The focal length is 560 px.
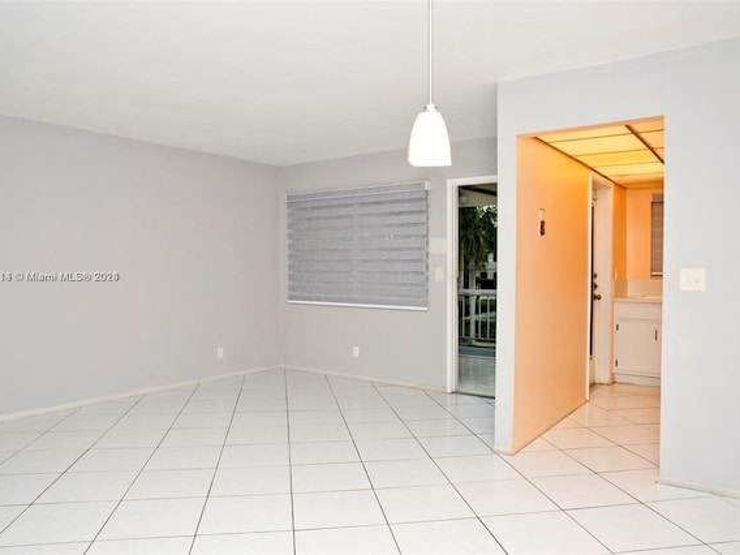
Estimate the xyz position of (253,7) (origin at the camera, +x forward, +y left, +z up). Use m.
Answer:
(2.53, 0.53, 1.22)

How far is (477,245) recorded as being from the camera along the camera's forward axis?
7.27m

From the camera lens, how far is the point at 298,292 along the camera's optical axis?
651cm

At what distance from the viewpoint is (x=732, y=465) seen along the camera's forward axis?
2.95 meters

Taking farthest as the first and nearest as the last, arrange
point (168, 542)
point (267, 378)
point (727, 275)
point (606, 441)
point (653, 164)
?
point (267, 378), point (653, 164), point (606, 441), point (727, 275), point (168, 542)

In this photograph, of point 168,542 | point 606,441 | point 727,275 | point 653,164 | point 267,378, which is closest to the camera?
point 168,542

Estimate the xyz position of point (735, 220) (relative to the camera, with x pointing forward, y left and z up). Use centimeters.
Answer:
(291, -190, 29)

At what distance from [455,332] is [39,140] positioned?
4.01 meters

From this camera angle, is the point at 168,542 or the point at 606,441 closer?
the point at 168,542

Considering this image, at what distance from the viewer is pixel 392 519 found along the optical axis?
8.90 ft

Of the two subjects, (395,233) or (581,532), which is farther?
(395,233)

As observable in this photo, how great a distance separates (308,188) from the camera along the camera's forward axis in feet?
21.0

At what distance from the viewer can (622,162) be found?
15.9 ft

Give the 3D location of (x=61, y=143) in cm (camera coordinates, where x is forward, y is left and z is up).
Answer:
(468, 258, 112)

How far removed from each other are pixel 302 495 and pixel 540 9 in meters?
2.67

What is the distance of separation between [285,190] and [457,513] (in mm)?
4635

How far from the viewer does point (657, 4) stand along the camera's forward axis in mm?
2501

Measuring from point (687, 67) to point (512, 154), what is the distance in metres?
1.02

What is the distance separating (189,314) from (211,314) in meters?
0.27

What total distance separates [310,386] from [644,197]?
422 centimetres

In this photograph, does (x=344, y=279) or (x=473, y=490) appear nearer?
(x=473, y=490)

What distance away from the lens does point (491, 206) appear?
23.4 ft

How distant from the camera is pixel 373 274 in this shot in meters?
5.91
